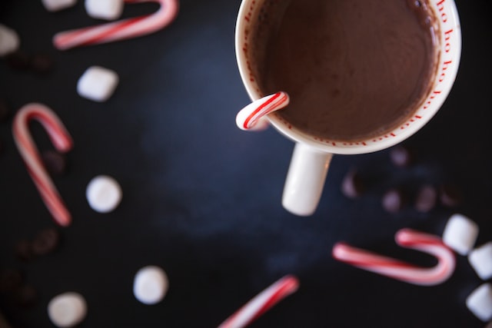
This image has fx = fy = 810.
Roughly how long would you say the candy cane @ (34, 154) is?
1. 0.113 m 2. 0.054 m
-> 2. 0.054 m
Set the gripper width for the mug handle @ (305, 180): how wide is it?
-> 0.015 m
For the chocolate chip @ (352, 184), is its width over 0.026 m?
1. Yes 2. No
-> 2. No
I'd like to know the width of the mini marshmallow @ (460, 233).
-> 0.015 m
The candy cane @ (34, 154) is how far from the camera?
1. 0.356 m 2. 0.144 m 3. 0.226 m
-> 1. 0.356 m
